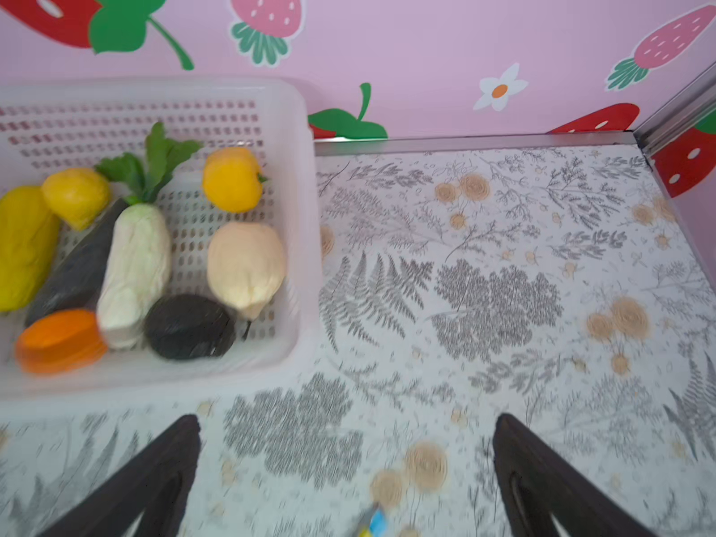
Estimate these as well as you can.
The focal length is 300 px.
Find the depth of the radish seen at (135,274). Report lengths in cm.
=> 27.2 centimetres
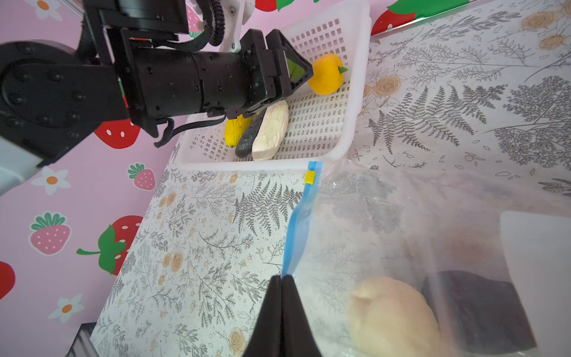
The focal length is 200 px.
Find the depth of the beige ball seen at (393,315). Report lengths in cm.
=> 16.7 centimetres
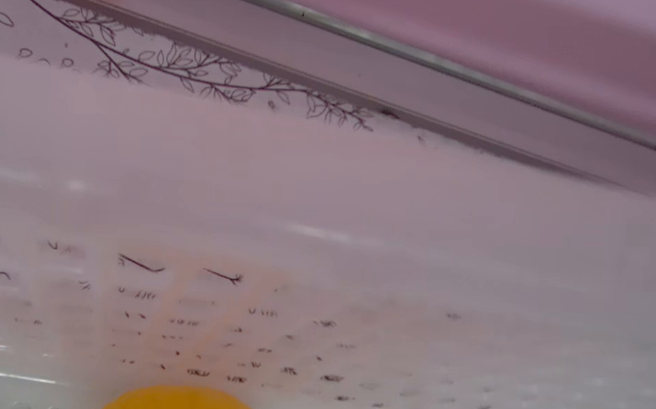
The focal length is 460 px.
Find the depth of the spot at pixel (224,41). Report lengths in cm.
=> 16.6 centimetres
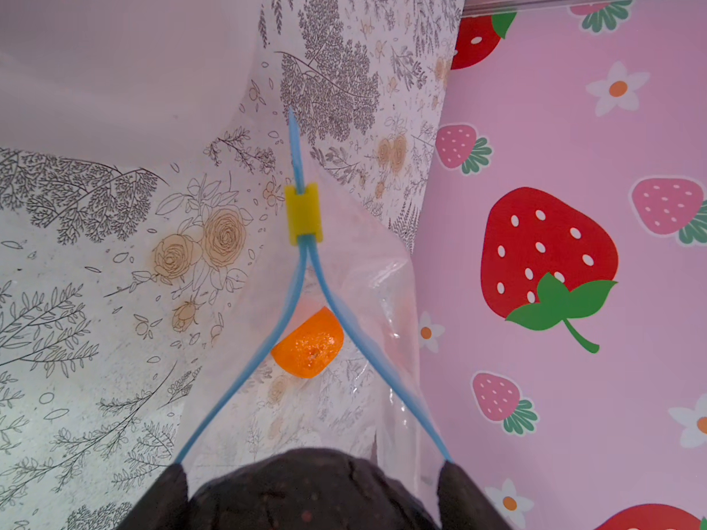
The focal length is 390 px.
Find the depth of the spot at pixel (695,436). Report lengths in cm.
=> 49.8 centimetres
